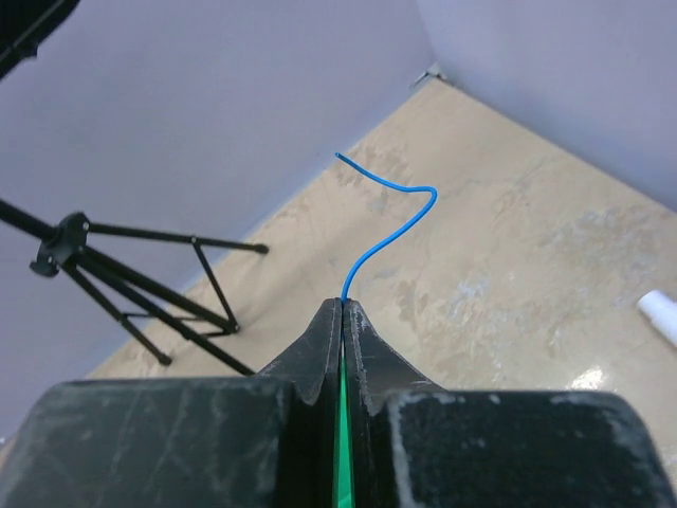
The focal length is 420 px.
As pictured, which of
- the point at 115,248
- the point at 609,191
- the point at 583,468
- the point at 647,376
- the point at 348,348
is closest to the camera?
the point at 583,468

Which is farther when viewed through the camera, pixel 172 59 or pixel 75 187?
pixel 75 187

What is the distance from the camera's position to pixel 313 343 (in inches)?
3.98

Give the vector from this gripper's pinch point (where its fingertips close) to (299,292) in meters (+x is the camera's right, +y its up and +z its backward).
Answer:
(-0.070, -0.031, -0.487)

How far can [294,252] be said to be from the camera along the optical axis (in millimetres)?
682

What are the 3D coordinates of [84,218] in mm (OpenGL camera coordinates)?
(-286, 46, -449)

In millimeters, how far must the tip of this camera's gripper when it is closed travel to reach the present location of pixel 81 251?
389

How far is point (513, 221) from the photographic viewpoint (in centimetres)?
52.8

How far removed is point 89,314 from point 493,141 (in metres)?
0.75

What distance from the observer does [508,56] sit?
0.56 metres

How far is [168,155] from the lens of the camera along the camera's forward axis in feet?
2.11

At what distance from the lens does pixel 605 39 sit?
40.9 cm

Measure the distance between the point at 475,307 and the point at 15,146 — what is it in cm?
63.3

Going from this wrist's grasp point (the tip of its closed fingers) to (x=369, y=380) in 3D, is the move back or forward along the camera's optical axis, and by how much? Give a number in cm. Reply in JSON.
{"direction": "back", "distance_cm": 7.1}

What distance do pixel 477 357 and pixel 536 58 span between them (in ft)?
1.23

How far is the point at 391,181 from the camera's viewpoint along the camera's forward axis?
653 millimetres

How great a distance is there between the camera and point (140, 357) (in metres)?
0.74

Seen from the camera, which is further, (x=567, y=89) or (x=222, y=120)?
(x=222, y=120)

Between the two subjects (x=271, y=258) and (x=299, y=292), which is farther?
(x=271, y=258)

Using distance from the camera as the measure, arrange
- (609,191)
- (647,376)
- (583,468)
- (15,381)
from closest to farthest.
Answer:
(583,468) < (647,376) < (609,191) < (15,381)

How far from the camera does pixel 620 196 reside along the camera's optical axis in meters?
0.48

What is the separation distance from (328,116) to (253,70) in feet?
0.50

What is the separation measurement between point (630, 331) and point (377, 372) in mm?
435

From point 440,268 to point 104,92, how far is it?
0.51 meters

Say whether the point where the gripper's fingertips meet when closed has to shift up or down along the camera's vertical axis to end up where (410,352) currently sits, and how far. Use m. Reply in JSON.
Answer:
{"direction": "down", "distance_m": 0.095}

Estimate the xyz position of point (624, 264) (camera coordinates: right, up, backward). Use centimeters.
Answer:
(30.0, -0.4, -44.5)

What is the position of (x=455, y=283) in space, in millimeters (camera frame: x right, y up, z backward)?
(137, -28, -526)
